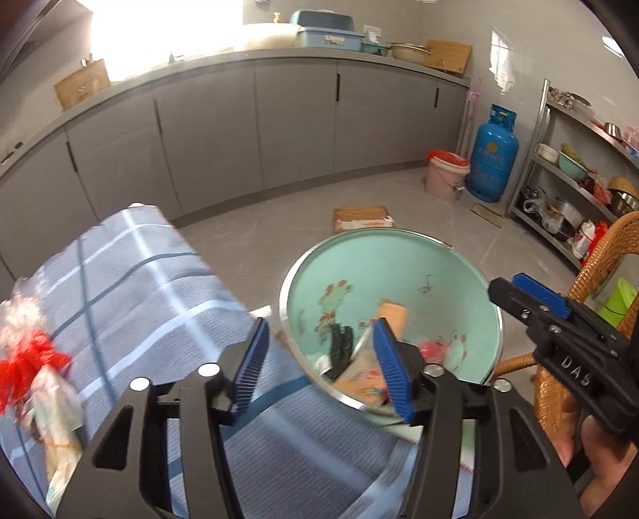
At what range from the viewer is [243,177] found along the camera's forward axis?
107.6cm

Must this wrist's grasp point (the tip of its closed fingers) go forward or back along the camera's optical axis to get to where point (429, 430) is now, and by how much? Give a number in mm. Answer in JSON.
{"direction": "back", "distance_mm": 82}

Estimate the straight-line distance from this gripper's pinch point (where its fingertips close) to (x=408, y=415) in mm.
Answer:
74

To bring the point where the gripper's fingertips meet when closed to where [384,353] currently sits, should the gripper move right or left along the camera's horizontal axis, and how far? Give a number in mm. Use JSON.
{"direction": "right", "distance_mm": 28}

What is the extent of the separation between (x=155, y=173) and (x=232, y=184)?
14.87 inches

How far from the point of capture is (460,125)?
1.529 meters

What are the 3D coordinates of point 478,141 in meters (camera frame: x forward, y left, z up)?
(1.197, -1.014, 0.776)

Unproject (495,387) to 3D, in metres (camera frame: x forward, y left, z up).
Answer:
(0.059, -0.059, -0.042)

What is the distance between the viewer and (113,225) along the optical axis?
0.955 ft

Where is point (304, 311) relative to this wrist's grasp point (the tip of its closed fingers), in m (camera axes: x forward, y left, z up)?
(0.133, 0.017, -0.018)

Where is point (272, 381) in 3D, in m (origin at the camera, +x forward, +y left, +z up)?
(0.156, 0.033, -0.084)

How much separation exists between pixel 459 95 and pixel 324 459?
210.2cm

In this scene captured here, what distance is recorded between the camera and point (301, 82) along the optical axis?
88.1 cm

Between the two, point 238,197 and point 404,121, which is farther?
point 404,121

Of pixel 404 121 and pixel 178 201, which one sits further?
pixel 404 121

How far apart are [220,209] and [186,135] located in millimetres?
421

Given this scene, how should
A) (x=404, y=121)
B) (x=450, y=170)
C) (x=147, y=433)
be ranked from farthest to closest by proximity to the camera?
(x=404, y=121), (x=450, y=170), (x=147, y=433)

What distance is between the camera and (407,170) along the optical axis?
1584mm

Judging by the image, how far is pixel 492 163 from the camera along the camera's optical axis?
116.9cm

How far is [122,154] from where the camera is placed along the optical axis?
68.4 centimetres

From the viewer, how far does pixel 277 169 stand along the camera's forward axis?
1.139m

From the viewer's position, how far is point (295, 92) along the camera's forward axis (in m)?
0.904

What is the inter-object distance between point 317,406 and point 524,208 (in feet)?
5.254

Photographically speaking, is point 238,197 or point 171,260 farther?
point 238,197

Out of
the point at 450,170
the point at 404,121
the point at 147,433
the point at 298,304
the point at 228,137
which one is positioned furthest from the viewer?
the point at 404,121

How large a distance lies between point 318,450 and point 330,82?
4.149ft

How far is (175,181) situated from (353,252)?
0.972 m
